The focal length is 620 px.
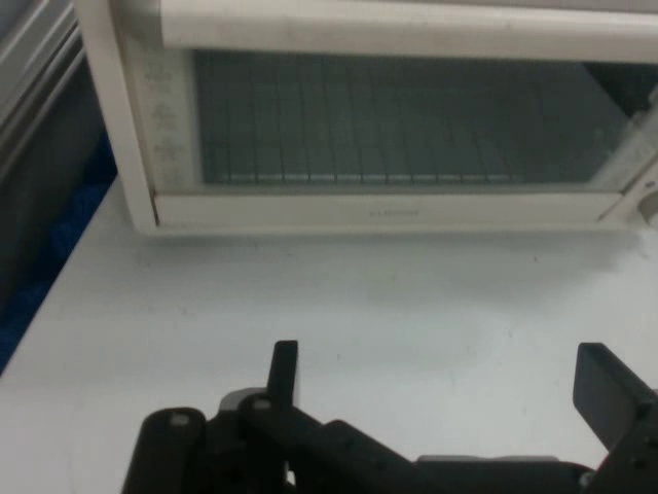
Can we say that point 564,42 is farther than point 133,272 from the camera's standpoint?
No

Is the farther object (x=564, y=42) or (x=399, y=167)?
(x=399, y=167)

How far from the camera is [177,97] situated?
390mm

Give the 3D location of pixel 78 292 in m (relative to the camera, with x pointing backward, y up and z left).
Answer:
(-0.510, -0.038, 0.204)

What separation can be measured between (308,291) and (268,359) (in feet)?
0.231

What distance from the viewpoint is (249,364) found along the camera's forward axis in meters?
0.496

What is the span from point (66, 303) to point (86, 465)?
13.1cm

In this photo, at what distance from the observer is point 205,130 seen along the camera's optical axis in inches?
16.83

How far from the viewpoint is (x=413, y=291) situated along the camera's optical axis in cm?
54.7

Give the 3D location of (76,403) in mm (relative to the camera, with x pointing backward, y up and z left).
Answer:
(-465, -117, 187)

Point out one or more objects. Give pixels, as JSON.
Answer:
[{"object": "oven", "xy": [390, 134]}]

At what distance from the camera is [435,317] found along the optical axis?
21.16 inches

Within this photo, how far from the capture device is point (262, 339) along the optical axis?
508mm

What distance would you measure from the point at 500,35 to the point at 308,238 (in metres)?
0.291

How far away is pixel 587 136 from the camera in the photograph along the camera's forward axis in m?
0.501

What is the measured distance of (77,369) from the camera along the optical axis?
47.8 centimetres

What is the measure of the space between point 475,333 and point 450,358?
3.3 cm
